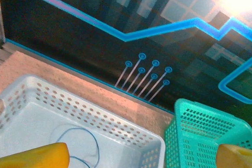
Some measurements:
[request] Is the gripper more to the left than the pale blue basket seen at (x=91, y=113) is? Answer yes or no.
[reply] no
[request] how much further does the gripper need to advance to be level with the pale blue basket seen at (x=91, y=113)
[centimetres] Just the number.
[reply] 21.1
